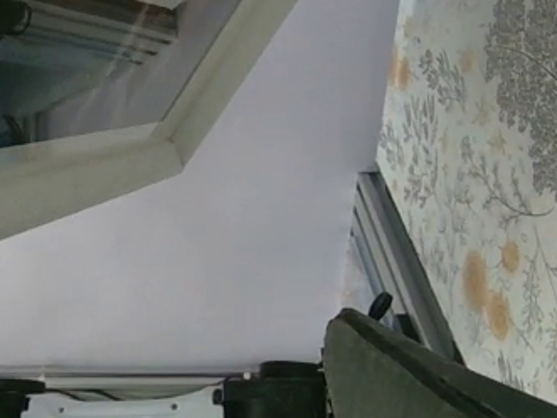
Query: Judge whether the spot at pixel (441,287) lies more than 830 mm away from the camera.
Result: no
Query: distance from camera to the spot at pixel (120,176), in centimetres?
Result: Depth: 41.5 cm.
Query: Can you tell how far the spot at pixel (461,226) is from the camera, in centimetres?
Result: The spot at pixel (461,226) sits about 52.1 cm away.
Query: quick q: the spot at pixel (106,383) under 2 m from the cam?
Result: yes
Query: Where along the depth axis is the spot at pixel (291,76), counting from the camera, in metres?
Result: Close to 0.748 m.
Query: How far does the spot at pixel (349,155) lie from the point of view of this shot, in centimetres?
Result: Somewhere near 80.8 cm.
